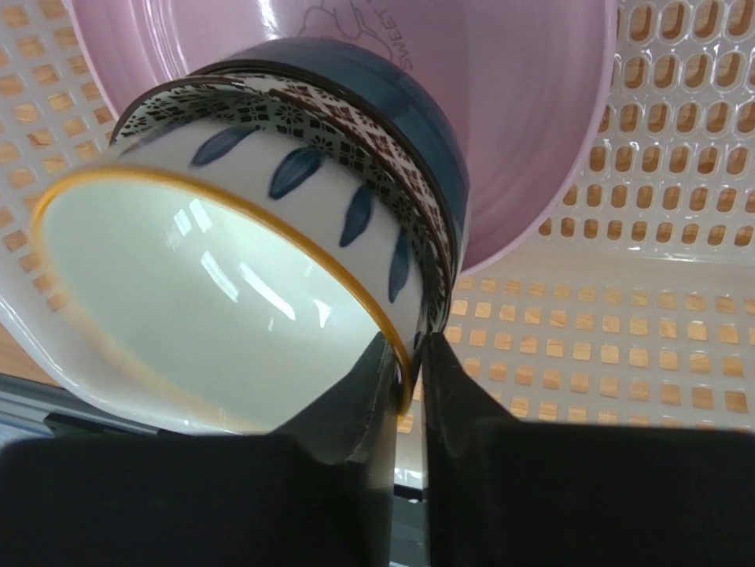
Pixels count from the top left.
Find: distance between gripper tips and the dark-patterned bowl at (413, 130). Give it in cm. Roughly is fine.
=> Right now, the dark-patterned bowl at (413, 130) is 6 centimeters from the gripper tips.
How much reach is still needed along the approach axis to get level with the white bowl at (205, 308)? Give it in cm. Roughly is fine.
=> The axial distance from the jaws to the white bowl at (205, 308) is 2 centimeters.
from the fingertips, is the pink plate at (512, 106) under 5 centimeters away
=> No.
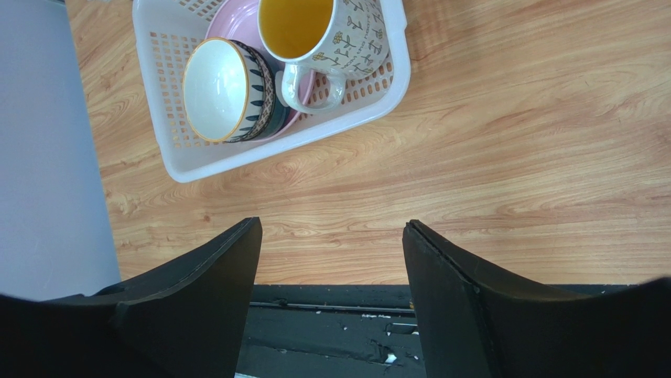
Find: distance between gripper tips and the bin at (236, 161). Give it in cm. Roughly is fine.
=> Right now, the bin at (236, 161) is 25 centimeters from the gripper tips.
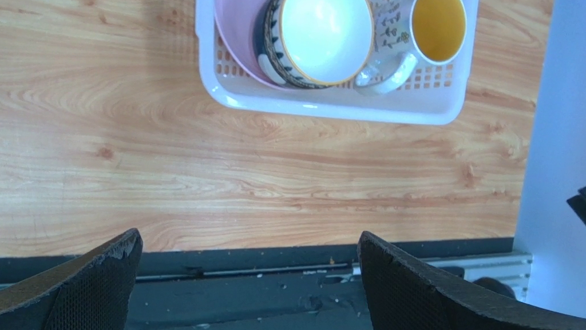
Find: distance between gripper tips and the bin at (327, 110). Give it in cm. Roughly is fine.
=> Right now, the bin at (327, 110) is 28 centimeters from the gripper tips.
